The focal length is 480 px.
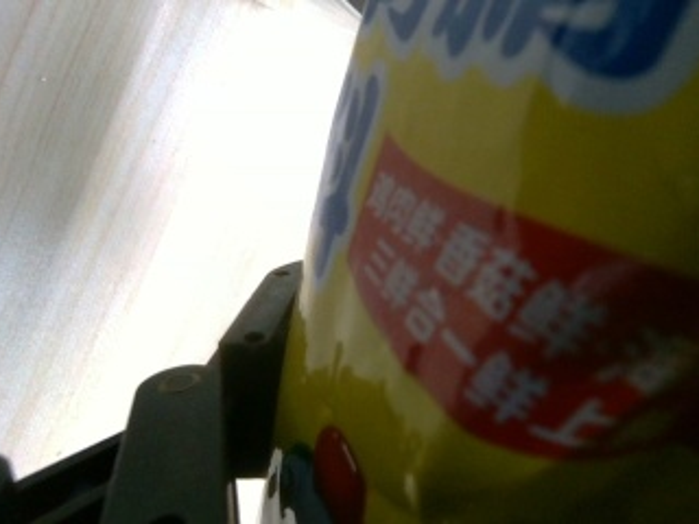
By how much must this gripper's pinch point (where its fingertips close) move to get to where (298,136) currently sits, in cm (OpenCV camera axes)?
(-4.2, -6.5, 11.2)

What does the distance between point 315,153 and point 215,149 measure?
0.189 feet

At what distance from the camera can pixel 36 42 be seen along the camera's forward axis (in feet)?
0.446

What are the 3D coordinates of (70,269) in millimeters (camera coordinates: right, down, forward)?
(-97, 3, 175)

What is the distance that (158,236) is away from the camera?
0.638 feet

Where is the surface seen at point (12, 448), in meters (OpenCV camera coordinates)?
(-0.129, 0.072, 0.193)

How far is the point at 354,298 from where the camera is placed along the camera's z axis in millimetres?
65

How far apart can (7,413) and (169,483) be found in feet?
0.527

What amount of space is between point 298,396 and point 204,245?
149 millimetres

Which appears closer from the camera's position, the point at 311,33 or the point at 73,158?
the point at 73,158

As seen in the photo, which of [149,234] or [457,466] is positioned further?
[149,234]

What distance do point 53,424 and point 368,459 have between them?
0.188 m

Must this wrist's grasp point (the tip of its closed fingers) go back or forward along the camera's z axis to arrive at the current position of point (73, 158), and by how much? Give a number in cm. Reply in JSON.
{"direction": "forward", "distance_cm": 4.6}

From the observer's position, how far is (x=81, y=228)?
17.0 cm

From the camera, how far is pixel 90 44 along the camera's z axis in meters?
0.145

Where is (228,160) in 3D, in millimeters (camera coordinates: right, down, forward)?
(-50, -42, 201)

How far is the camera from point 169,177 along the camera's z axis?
7.29 inches

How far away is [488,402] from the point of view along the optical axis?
0.170ft

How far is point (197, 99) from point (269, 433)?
0.133 meters

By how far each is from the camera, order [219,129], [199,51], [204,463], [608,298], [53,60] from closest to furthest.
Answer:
1. [608,298]
2. [204,463]
3. [53,60]
4. [199,51]
5. [219,129]

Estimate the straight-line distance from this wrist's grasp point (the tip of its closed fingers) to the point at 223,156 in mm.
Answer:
122

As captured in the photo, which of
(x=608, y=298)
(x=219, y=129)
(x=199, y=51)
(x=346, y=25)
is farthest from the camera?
(x=346, y=25)

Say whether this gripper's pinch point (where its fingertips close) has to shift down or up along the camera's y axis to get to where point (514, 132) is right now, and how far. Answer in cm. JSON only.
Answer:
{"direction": "up", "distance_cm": 2.0}

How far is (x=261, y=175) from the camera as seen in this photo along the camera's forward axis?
0.219 meters

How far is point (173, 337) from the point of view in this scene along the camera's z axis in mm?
228

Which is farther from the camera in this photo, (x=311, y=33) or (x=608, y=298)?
(x=311, y=33)
